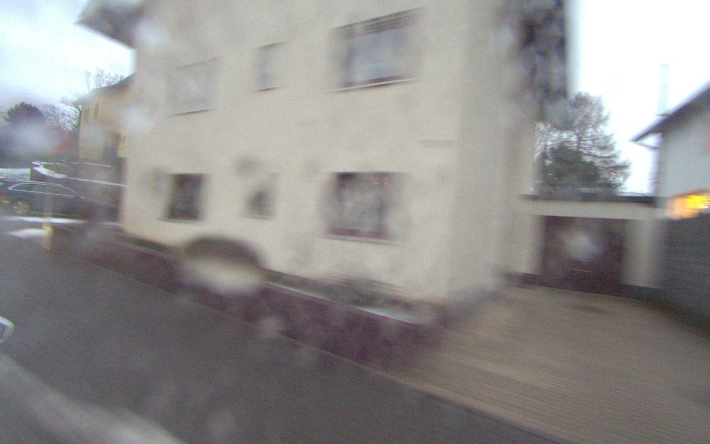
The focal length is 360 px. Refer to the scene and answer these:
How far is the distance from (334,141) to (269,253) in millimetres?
2464

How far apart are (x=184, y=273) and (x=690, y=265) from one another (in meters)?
10.3

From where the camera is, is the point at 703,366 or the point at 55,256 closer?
the point at 703,366

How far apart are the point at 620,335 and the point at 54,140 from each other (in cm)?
1163

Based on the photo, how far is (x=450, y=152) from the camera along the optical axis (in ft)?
17.8

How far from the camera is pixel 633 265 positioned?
10274 mm

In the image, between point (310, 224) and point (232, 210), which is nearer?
point (310, 224)

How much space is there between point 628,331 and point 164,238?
10.0 meters

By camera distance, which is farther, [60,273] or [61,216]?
[61,216]

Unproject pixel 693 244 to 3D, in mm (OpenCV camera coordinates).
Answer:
(7360, 266, 7971)

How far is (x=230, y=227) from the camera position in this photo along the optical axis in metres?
7.80

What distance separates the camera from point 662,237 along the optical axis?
9.94 m

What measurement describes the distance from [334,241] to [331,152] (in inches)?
60.9

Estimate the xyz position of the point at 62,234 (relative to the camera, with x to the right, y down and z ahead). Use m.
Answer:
(-6.66, 0.05, 8.27)

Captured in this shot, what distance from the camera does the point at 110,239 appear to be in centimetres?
760

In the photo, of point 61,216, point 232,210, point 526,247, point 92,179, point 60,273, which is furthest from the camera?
point 92,179

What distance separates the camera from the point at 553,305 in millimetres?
8334

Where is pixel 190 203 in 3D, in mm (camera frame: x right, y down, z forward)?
(-3992, -652, 8777)

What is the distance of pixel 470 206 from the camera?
17.8 feet

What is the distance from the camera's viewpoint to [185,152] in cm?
871

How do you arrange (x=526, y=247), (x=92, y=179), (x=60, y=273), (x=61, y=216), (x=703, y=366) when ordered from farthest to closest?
1. (x=92, y=179)
2. (x=61, y=216)
3. (x=526, y=247)
4. (x=60, y=273)
5. (x=703, y=366)

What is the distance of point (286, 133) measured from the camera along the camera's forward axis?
278 inches

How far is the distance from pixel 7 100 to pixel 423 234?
9.11 meters
